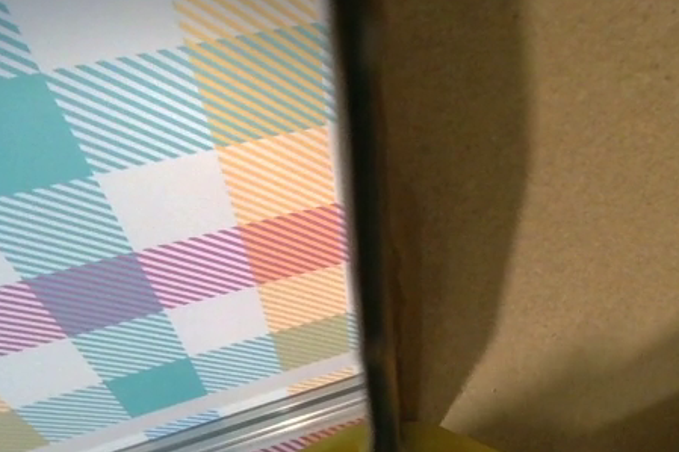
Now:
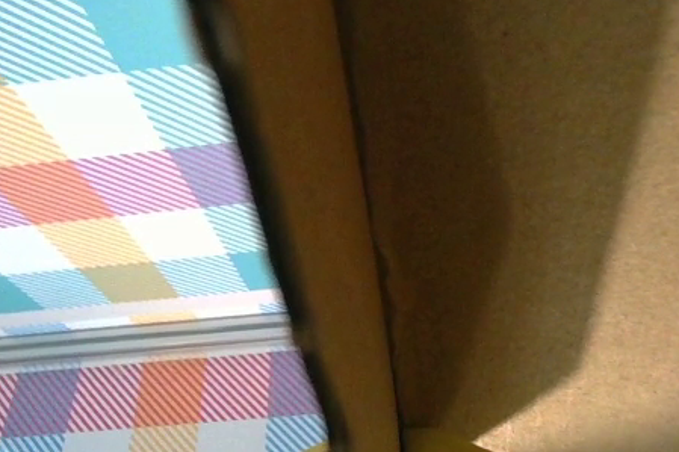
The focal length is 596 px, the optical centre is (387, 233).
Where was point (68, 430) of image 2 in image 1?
out of view
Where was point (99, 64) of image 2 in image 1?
out of view
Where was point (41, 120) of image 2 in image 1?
out of view
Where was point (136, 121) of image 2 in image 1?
out of view
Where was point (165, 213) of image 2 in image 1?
[26, 351]
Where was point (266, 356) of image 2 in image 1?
out of view
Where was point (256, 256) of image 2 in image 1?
[136, 378]
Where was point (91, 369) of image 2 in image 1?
out of view
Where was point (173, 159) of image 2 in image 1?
[31, 290]
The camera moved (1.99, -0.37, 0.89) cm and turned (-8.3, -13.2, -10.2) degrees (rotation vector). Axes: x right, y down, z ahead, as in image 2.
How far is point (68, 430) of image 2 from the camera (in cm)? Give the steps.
Match in image 1: out of view, so can't triangulate
Estimated depth ≈ 75.7 cm
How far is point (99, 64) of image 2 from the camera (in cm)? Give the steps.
Match in image 1: out of view, so can't triangulate
Estimated depth ≈ 43.8 cm
